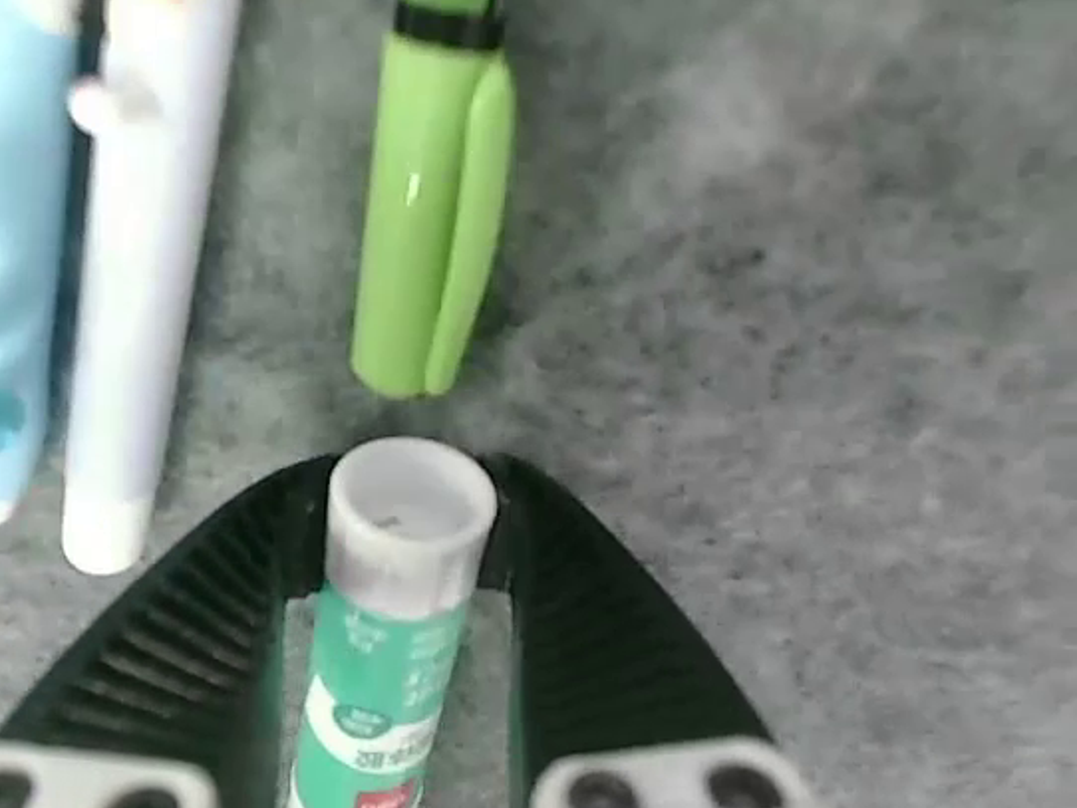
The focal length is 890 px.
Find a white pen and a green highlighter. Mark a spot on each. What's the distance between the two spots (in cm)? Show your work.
White pen: pixel (163, 163), depth ≈ 9.4 cm
Green highlighter: pixel (438, 201), depth ≈ 9.3 cm
Difference in the image plane ≈ 2.9 cm
Depth difference = 9.4 - 9.3 = 0.1 cm
Total distance = sqrt(difference in the image plane^2 + depth difference^2) = sqrt(2.9^2 + 0.1^2) = 2.9 cm
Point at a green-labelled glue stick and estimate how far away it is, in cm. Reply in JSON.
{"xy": [392, 640], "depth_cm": 11.1}
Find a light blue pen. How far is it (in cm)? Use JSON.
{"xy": [6, 183], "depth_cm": 9.7}
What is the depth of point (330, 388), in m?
0.116
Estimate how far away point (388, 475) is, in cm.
11.1
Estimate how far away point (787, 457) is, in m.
0.119
